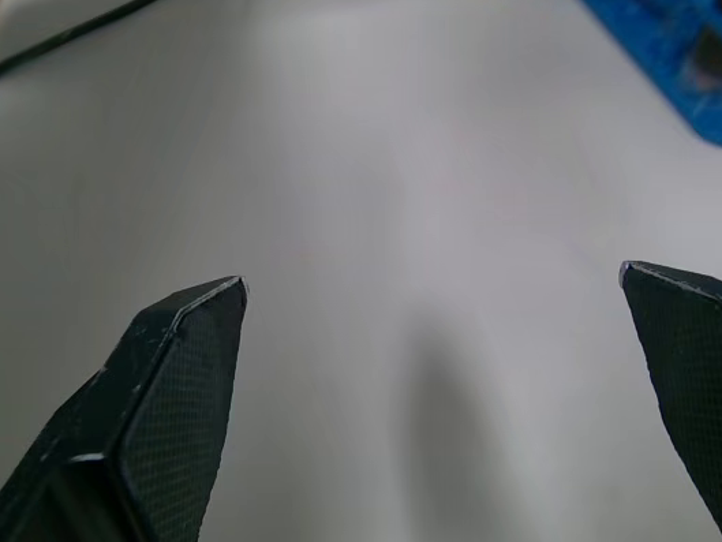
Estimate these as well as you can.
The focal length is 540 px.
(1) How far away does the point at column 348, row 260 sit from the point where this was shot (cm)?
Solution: Approximately 19.2 cm
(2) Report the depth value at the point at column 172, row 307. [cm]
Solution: Approximately 7.6 cm
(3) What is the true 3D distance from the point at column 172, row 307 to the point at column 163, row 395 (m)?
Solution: Approximately 0.015 m
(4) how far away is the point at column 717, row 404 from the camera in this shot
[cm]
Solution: Approximately 7.1 cm
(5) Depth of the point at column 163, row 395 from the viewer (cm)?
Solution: Approximately 6.5 cm
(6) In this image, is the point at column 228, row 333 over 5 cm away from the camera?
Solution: Yes
